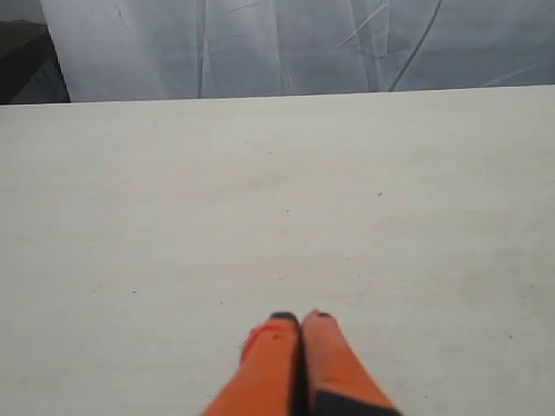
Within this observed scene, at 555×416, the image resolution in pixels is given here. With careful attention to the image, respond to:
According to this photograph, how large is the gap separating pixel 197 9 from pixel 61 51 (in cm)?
19.7

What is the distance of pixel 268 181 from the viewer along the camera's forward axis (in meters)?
0.51

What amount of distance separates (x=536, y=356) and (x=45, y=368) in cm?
29.8

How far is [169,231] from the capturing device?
457 mm

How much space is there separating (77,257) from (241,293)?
0.14m

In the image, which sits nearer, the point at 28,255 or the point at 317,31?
the point at 28,255

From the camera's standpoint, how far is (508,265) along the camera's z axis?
39.4 cm

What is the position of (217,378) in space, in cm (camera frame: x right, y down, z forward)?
(-3.6, 10.2, 32.9)

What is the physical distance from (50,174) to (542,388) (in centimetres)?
46.3

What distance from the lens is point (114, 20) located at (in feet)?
2.47

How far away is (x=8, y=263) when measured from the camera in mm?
434

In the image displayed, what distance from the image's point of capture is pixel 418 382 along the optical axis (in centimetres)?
31.6

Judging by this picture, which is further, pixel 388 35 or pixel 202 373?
pixel 388 35

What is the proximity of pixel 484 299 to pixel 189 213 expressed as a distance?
0.25m

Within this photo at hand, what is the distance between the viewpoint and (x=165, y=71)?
0.79 metres

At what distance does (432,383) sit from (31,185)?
0.41 meters

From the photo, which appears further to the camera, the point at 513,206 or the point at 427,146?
the point at 427,146

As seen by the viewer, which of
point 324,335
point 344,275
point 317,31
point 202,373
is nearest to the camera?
point 324,335

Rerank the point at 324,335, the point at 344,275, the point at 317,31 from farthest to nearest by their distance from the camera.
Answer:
the point at 317,31 → the point at 344,275 → the point at 324,335

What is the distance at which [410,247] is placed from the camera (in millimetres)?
418

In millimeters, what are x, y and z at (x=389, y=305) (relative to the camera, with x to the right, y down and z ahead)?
(76, 66, 369)

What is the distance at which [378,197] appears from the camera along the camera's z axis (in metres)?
0.48

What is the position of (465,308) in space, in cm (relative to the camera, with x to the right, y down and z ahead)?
(12.5, 6.7, 36.2)
